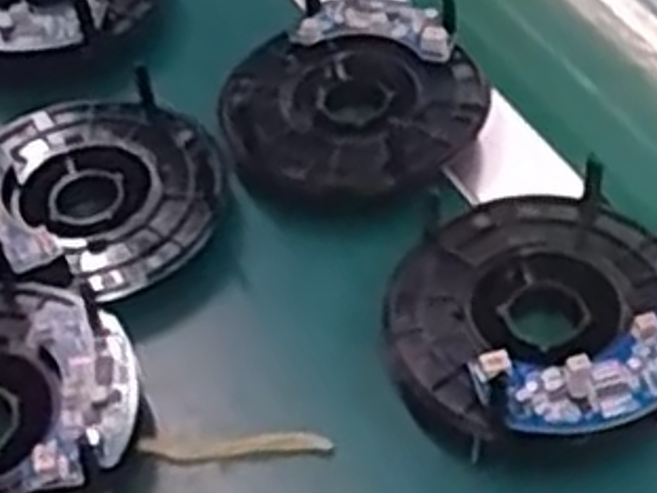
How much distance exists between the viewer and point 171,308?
467mm

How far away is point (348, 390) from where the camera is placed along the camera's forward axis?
0.436m

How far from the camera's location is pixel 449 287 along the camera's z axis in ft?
1.441

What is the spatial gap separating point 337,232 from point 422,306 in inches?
2.05

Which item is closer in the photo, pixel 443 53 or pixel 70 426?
pixel 70 426

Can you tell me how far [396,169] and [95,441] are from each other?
0.152 metres

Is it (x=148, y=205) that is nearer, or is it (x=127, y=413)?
(x=127, y=413)

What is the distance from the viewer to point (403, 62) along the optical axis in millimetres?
519

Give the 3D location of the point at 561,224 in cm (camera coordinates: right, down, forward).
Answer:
(8.0, -0.8, 45.3)

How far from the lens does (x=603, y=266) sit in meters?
0.440

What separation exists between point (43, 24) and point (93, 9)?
0.071 ft

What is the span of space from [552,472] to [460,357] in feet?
0.151

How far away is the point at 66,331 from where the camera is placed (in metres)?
0.431

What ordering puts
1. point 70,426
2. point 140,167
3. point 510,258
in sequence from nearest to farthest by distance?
point 70,426
point 510,258
point 140,167

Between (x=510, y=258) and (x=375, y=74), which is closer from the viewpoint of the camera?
(x=510, y=258)

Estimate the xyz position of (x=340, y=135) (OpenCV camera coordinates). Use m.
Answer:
(0.004, -0.042, 0.498)

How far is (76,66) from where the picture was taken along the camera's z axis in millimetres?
543

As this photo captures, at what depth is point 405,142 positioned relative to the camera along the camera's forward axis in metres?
0.486

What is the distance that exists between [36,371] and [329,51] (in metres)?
0.179

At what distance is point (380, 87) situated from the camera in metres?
0.515

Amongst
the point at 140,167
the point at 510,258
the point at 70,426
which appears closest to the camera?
the point at 70,426

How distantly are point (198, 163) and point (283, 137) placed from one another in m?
0.035

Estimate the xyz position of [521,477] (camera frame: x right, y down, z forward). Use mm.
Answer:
(61, 72, 414)
